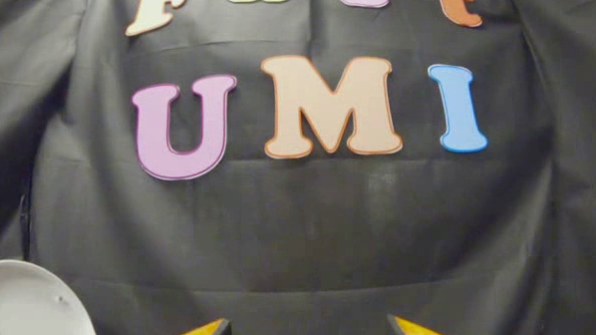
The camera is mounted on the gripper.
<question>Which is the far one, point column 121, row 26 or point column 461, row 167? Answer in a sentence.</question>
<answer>Of point column 121, row 26 and point column 461, row 167, the more distant from the viewpoint is point column 121, row 26.</answer>
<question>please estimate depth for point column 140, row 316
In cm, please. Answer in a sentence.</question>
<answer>Point column 140, row 316 appears at a camera distance of 68.0 centimetres.</answer>
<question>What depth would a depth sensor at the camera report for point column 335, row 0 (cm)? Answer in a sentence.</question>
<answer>Along the camera's viewing axis, point column 335, row 0 is 88.3 centimetres out.</answer>
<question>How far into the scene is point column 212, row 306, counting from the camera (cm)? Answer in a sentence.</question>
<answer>Point column 212, row 306 lies at roughly 69.4 centimetres from the camera.</answer>
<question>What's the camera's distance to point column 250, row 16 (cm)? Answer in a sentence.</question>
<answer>The camera depth at point column 250, row 16 is 86.3 centimetres.</answer>
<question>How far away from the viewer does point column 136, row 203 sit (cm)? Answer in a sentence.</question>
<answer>Seen from the camera, point column 136, row 203 lies at a depth of 75.5 centimetres.</answer>
